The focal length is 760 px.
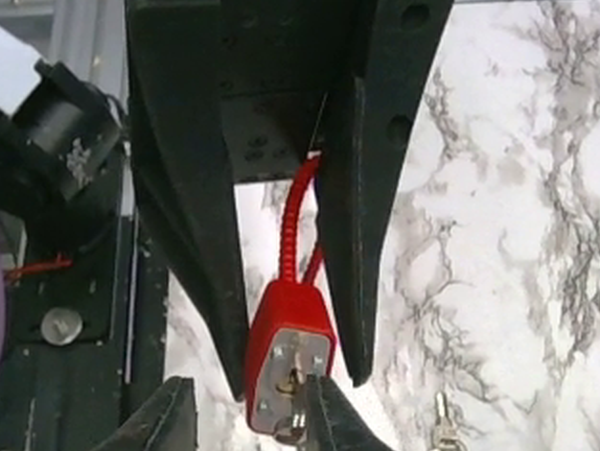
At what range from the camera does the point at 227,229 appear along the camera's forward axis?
21.2cm

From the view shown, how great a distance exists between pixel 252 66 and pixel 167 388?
0.115 meters

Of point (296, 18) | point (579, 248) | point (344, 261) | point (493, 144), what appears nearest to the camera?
point (296, 18)

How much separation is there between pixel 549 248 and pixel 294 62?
0.409 meters

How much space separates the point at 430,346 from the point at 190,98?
0.379 metres

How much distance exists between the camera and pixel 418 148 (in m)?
0.634

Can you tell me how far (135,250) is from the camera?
23.14 inches

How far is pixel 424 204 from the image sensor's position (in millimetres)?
602

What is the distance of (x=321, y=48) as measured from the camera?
21.9cm

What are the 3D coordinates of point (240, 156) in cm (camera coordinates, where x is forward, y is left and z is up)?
(25.5, 2.0, 2.3)

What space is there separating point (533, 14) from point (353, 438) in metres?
0.688

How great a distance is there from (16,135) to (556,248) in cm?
39.3

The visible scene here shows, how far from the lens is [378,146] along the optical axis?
0.217 m

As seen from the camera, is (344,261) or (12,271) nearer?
(344,261)

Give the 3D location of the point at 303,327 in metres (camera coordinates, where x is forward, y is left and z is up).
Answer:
(0.187, -0.001, -0.025)

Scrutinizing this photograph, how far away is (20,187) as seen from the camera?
0.485 m

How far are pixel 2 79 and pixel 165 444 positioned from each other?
16.05 inches

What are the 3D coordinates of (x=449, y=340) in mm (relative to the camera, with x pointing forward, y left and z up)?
(536, -107, -82)

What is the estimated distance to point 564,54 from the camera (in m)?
0.691

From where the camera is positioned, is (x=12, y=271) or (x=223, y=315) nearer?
(x=223, y=315)

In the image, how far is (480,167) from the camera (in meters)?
0.622

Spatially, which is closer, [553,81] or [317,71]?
[317,71]

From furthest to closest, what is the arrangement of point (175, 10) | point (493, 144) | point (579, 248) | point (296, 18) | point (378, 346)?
point (493, 144) → point (579, 248) → point (378, 346) → point (296, 18) → point (175, 10)
